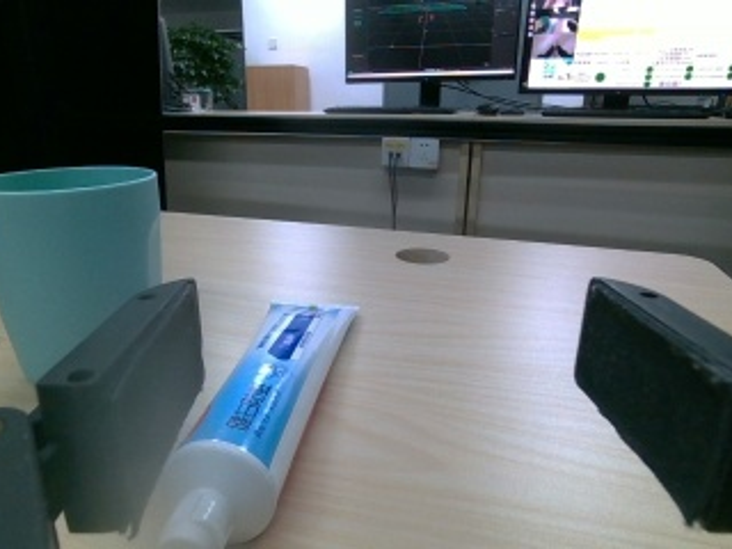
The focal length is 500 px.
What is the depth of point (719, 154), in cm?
123.9
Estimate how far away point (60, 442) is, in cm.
6.2
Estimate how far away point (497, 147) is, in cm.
140.2
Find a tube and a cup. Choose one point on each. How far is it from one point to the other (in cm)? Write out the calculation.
Tube: at (227, 467), depth ~ 14.9 cm
Cup: at (62, 223), depth ~ 21.1 cm
Difference across the image ~ 11.7 cm
Depth difference = 21.1 - 14.9 = 6.2 cm
Distance = sqrt(difference across the image**2 + depth difference**2) = sqrt(11.7**2 + 6.2**2) = 13.2 cm
